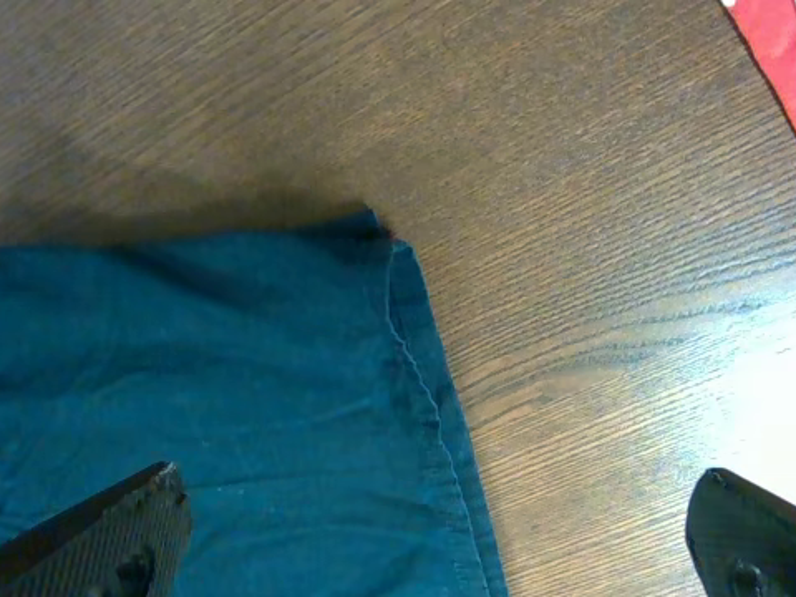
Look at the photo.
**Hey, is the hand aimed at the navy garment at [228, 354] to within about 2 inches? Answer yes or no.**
no

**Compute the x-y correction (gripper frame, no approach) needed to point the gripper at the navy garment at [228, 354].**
4.0 inches to the left, 2.4 inches down

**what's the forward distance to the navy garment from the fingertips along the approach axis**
roughly 5.9 inches

